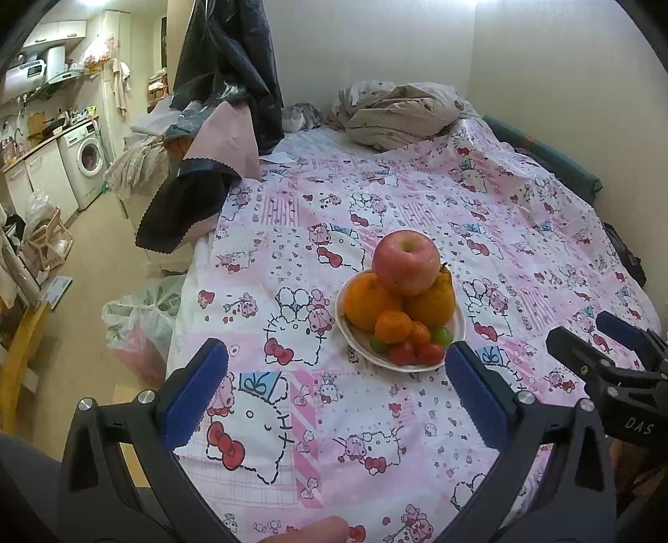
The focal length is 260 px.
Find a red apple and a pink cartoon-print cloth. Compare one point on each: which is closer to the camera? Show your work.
Red apple: pixel (407, 259), depth ≈ 27.7 cm
Pink cartoon-print cloth: pixel (307, 432), depth ≈ 23.5 cm
Comparison: 23.5 < 27.7
Answer: pink cartoon-print cloth
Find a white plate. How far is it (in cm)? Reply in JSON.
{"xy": [358, 338], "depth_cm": 33.5}
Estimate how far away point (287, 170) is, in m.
0.744
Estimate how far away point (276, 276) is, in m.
0.410
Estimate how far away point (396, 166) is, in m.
0.874
